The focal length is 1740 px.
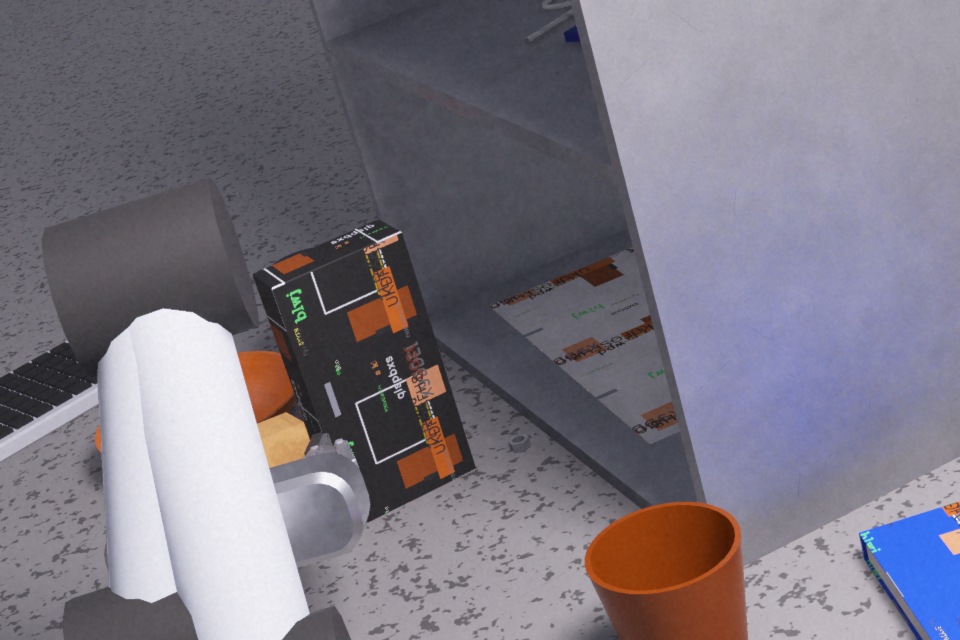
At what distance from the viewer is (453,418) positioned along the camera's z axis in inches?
44.83

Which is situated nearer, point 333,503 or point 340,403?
point 333,503

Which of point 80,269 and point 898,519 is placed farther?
point 898,519

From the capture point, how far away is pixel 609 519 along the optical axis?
1.056 meters

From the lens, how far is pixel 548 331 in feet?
4.241

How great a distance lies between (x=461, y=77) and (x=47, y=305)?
2.373 feet

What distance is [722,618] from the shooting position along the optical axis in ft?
2.780

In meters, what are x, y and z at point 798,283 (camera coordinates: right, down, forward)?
(0.171, -0.020, 0.933)

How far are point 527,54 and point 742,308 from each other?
0.270 m

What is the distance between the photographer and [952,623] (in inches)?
33.43

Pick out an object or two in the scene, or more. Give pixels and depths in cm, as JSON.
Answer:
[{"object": "box", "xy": [368, 362], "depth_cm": 110.0}]

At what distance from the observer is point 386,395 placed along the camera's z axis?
111.2 centimetres

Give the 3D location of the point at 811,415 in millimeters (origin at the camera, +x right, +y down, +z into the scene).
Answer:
(184, 53, 962)

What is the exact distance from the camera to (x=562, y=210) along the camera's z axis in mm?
1403

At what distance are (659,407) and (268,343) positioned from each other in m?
0.427

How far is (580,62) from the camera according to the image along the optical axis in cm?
106.1

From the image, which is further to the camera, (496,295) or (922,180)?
(496,295)

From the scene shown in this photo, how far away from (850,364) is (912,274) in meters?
0.061
